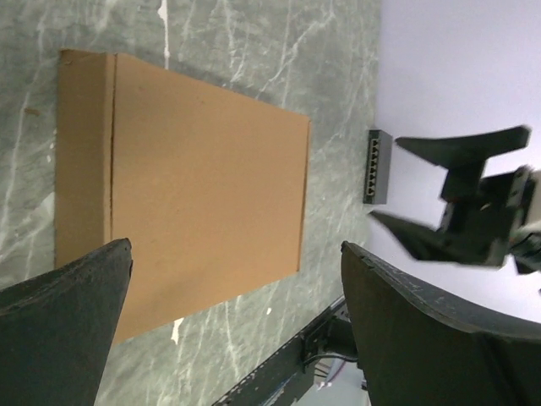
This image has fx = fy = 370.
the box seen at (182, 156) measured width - 0.179 metres.
